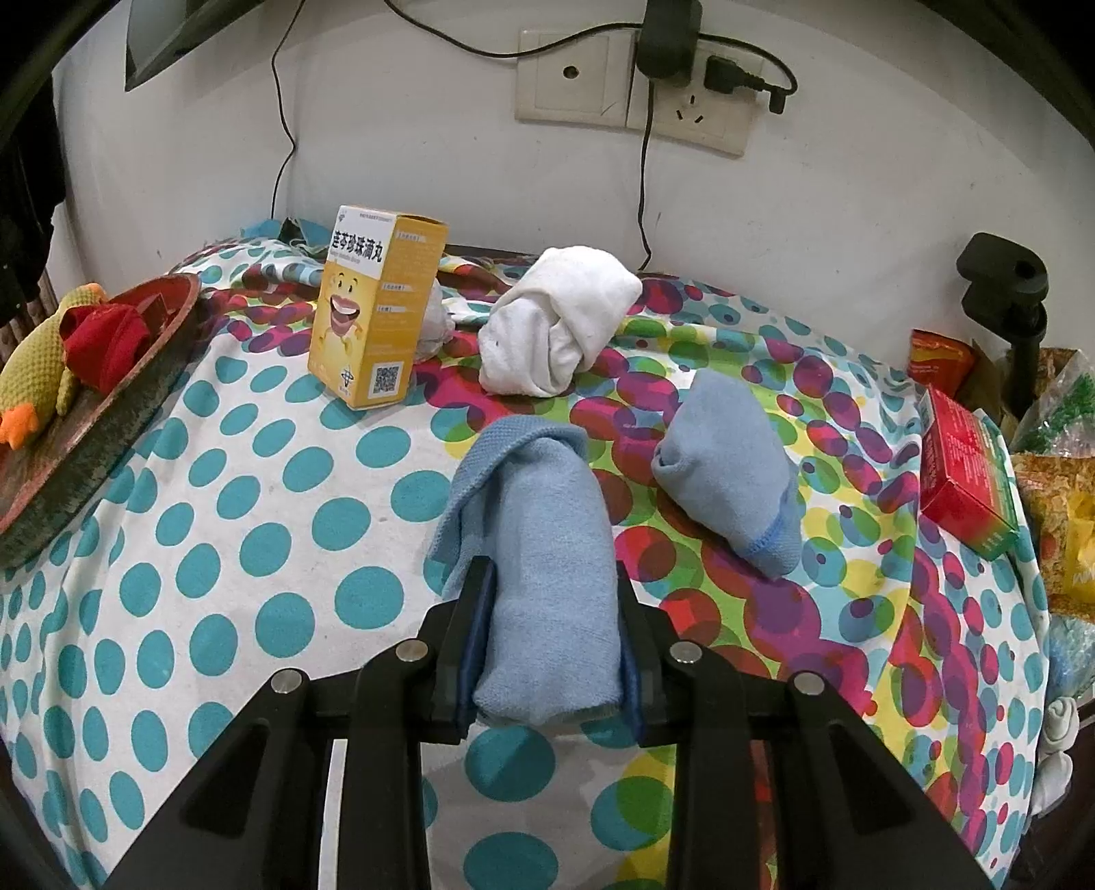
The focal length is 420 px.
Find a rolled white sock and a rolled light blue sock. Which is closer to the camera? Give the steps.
Rolled white sock: pixel (554, 321), depth: about 17.8 cm
Rolled light blue sock: pixel (540, 548), depth: about 9.7 cm
Compare the depths: 9.7 < 17.8
Closer to the camera: rolled light blue sock
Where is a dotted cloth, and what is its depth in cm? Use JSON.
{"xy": [239, 519], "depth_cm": 14.3}
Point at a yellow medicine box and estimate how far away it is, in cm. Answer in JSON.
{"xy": [376, 315], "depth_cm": 15.5}
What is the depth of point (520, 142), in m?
0.26
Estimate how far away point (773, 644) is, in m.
0.12
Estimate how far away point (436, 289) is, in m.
0.21
